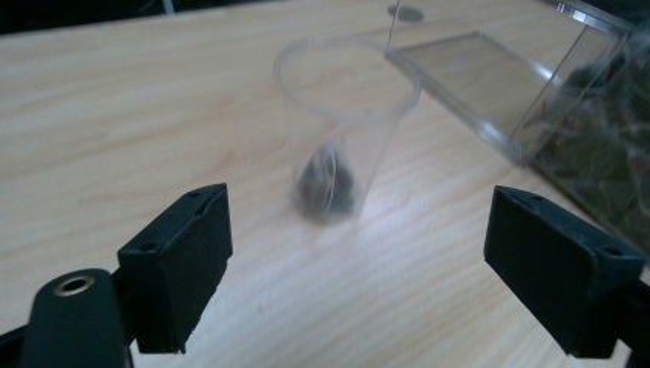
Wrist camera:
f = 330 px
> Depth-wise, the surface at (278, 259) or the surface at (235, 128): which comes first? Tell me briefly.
The nearer one is the surface at (278, 259).
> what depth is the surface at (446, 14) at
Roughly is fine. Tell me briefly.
42 centimeters from the camera.
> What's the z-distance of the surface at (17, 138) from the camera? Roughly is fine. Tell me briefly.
I'd estimate 23 centimeters.
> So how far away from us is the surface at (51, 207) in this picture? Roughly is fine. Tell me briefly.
Looks like 20 centimeters.
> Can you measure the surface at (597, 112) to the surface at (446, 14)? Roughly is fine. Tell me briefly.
I get 27 centimeters.
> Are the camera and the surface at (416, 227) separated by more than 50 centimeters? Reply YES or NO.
NO.
